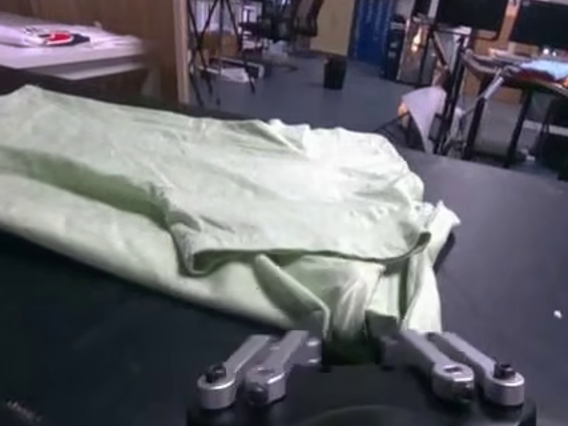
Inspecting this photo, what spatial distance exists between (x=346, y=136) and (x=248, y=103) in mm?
3605

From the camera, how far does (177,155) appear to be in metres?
0.451

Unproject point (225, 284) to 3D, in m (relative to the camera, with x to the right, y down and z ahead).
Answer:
(-0.034, 0.042, 0.265)

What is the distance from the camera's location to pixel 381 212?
14.20 inches

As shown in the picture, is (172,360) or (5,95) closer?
(172,360)

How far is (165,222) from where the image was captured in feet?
1.019

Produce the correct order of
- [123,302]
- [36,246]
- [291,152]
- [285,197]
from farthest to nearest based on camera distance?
[291,152] > [285,197] > [36,246] > [123,302]

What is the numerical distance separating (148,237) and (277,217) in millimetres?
92

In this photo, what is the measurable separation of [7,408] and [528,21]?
402.9 centimetres

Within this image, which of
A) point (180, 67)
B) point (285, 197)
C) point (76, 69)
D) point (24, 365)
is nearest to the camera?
point (24, 365)

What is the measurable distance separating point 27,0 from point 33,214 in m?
1.535

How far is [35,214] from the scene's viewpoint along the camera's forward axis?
0.299m

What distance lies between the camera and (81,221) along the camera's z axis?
0.302 metres

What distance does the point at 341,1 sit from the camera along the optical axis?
6.719m

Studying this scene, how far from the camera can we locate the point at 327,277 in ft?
0.884

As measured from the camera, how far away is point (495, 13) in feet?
5.901

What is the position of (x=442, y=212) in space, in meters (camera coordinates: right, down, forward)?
(0.133, -0.001, 0.355)

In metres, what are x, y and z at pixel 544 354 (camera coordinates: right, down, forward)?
(0.157, 0.085, 0.247)

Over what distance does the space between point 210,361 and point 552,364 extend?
0.196 metres

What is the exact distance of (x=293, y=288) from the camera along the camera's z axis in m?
0.266

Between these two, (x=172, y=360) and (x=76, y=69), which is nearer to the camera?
(x=172, y=360)

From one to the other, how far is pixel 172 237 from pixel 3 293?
0.320ft

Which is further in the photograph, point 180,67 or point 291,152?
point 180,67
